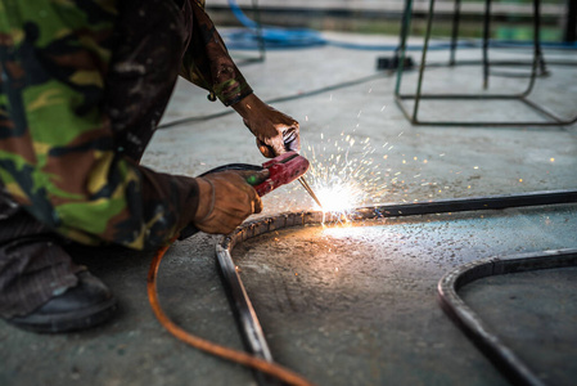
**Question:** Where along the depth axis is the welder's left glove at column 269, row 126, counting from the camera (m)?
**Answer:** 1.65 m.

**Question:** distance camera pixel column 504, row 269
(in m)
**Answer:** 1.50 m.

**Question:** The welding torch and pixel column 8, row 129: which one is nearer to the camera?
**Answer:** Pixel column 8, row 129.

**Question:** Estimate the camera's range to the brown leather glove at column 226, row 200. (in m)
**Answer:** 1.38 m.

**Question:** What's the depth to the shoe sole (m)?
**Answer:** 1.30 m.

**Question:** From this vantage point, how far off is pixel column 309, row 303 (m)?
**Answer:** 1.41 m.

